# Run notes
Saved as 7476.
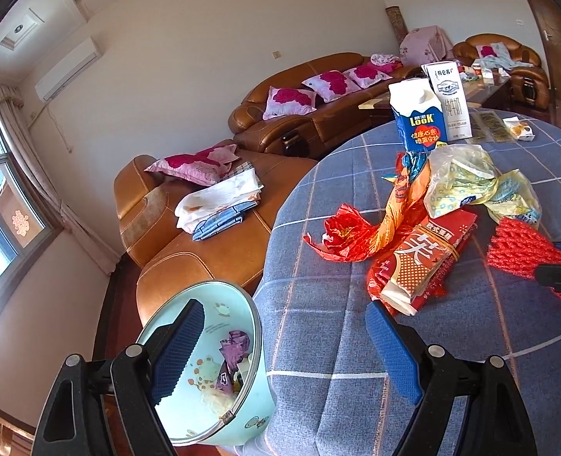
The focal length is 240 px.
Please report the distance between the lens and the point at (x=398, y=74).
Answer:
2.07 m
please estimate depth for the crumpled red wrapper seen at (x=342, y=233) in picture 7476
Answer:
0.22 m
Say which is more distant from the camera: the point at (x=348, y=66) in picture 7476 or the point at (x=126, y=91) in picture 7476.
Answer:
the point at (x=348, y=66) in picture 7476
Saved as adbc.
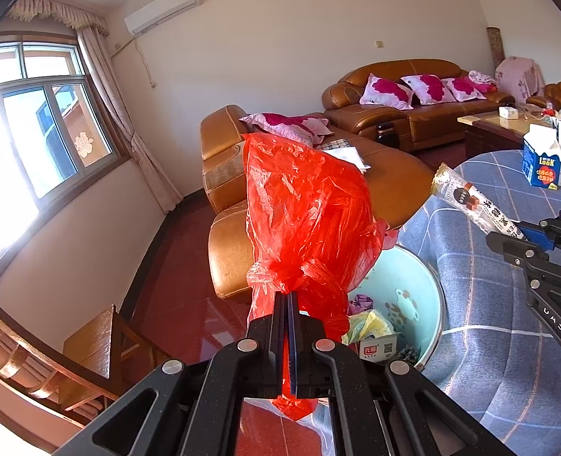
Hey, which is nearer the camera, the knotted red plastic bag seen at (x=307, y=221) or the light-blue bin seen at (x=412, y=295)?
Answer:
the knotted red plastic bag
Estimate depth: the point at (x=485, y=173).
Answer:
0.31 m
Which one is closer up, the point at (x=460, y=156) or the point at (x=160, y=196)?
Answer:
the point at (x=460, y=156)
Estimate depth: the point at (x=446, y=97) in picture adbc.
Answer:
1.70 m
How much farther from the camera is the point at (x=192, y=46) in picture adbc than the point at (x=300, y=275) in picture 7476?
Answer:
1.61 m
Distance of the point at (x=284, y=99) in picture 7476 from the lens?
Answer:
2.02 m
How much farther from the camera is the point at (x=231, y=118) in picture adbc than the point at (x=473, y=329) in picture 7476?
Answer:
1.23 m
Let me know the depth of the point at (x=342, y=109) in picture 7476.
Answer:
1.84 m
